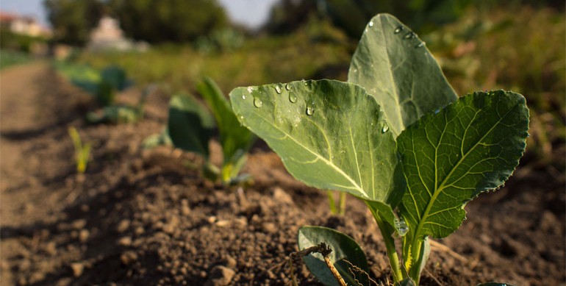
Query: Where along the depth axis is the green sprout @ (202, 130), counting from the camera?
(a) 56.0 cm (b) 103.7 cm (c) 30.2 cm (d) 192.1 cm
Result: a
Query: Depth reading at pixel (423, 225)?
(a) 35.1 cm (b) 22.6 cm
Result: a
Query: So how far away from us is the large green leaf @ (326, 135) in this picture?
(a) 16.8 cm (b) 4.3 cm (c) 33.1 cm (d) 8.5 cm
Result: c
Query: Pixel (437, 230): more than 70 cm from the lens or not?
(a) No (b) Yes
Result: a
Query: distance camera the leaf midrib @ (451, 173)
(a) 33.5 cm (b) 18.9 cm
Result: a
Query: Depth reading at the plant stem @ (389, 246)?
(a) 205.0 cm (b) 35.7 cm (c) 114.5 cm (d) 63.9 cm
Result: b
